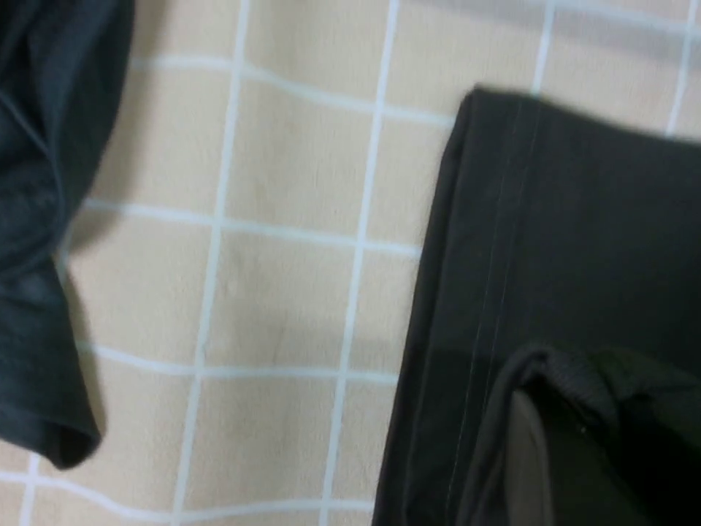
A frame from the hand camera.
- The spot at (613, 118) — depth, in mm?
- 205 millimeters
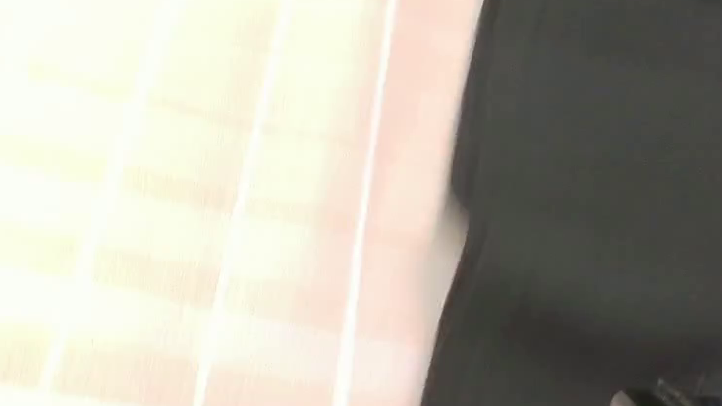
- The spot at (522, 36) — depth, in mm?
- 416 millimeters
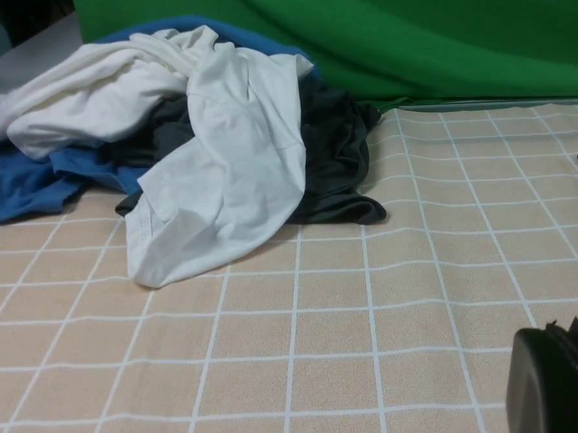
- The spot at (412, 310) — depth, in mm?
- 347 millimeters
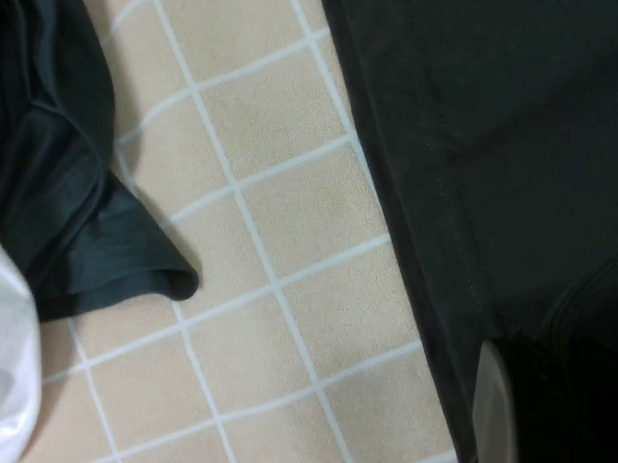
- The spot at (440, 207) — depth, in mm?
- 197 millimeters
